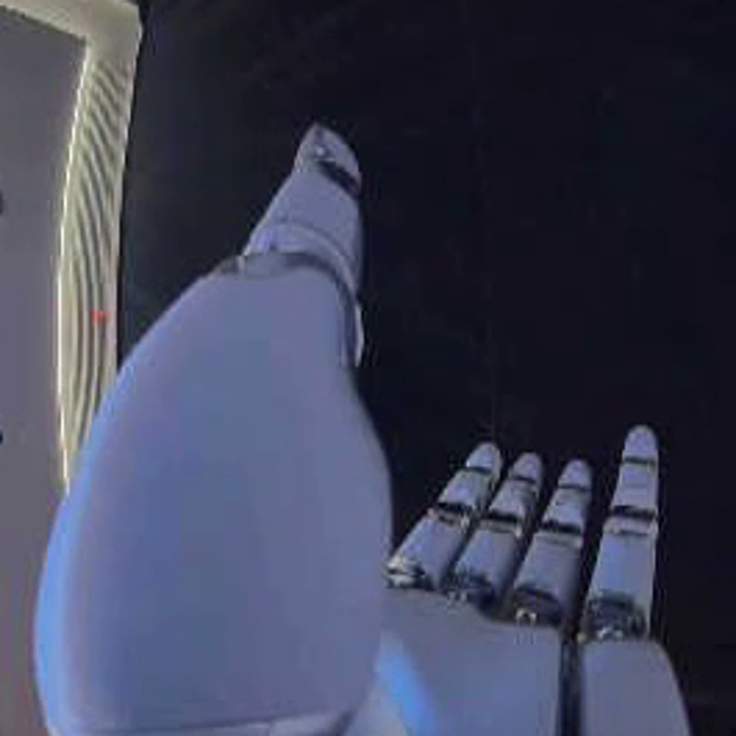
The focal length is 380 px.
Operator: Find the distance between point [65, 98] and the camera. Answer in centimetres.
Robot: 109.5cm
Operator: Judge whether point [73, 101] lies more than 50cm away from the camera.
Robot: yes
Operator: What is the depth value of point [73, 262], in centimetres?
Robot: 116.3cm
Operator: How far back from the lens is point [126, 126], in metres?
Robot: 1.210m
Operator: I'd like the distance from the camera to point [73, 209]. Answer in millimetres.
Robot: 1154mm
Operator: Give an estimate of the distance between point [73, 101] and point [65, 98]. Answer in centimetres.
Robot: 3.8cm
